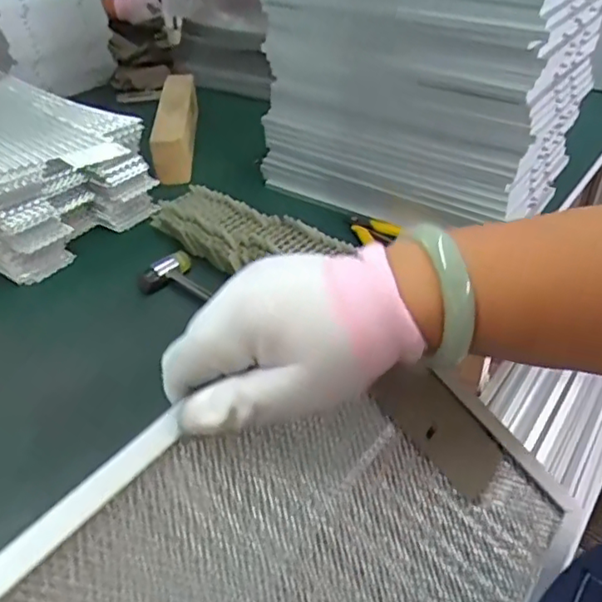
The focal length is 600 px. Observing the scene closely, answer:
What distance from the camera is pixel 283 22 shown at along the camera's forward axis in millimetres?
725

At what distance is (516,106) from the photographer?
0.595 m

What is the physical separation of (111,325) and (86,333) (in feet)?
0.082

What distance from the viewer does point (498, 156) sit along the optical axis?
635mm

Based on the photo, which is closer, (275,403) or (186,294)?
(275,403)

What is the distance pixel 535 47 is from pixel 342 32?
233 mm

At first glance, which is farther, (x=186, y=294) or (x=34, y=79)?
(x=34, y=79)

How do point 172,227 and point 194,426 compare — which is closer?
point 194,426

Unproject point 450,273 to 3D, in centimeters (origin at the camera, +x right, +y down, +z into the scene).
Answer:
(7.0, -1.3, 28.4)

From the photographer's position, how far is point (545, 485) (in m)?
0.356

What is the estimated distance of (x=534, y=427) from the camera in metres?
0.650

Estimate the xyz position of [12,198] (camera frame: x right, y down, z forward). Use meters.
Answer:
(-0.299, -0.106, 0.626)

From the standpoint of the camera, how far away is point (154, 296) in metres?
0.633

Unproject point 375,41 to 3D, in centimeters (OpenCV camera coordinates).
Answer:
(8.3, -29.1, 67.8)

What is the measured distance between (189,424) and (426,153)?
51.2cm

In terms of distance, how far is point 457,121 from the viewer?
2.114ft

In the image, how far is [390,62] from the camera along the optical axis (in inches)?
26.59

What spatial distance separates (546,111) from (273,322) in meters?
0.492

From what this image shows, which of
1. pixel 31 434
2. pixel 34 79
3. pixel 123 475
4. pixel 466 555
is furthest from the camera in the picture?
pixel 34 79

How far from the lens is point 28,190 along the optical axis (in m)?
0.631

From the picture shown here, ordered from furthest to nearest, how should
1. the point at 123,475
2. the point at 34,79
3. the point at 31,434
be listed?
the point at 34,79 > the point at 31,434 > the point at 123,475

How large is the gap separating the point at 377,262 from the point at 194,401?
0.105m

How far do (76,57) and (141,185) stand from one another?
1.607 feet
